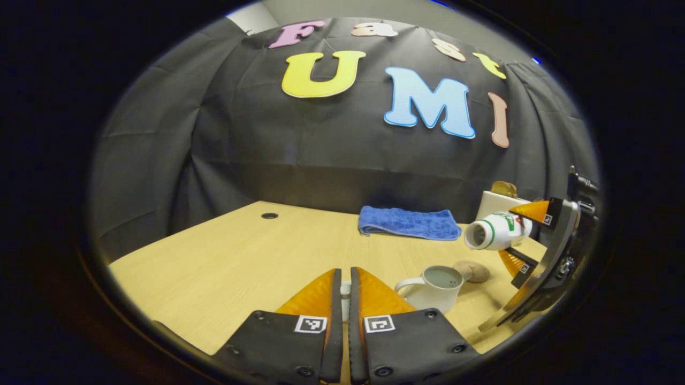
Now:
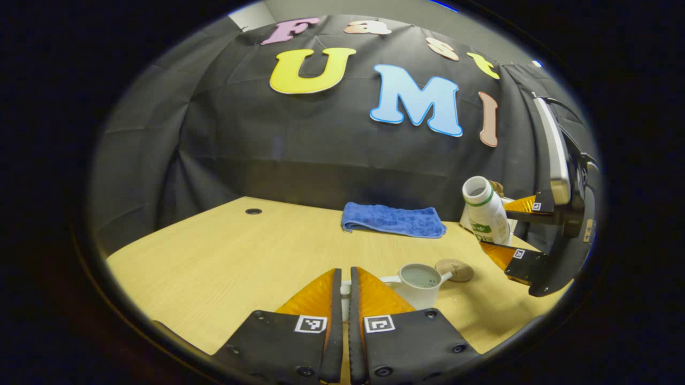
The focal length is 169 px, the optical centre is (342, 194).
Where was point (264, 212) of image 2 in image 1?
[280, 216]
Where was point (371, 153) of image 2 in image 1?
[386, 157]
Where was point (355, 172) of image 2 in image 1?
[371, 176]
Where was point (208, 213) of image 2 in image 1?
[223, 217]
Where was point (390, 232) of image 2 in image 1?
[408, 235]
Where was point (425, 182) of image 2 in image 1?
[440, 184]
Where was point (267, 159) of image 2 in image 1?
[282, 163]
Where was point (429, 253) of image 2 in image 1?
[447, 255]
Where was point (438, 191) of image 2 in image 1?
[453, 193]
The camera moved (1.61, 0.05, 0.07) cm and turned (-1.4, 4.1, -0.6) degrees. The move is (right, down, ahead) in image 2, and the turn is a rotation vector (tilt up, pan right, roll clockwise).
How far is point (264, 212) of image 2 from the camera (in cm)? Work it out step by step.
In image 1: (280, 216)
Lens distortion: small
Without the rotation = (280, 216) rotated by (1.4, -4.1, 0.6) degrees = (266, 212)
Parallax in x = 266 - 264 = 2 px, too small to triangulate
Estimated depth ≈ 54.7 cm
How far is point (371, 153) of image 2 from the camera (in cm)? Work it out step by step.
In image 1: (386, 157)
Lens distortion: too large to triangulate
Estimated depth ≈ 60.0 cm
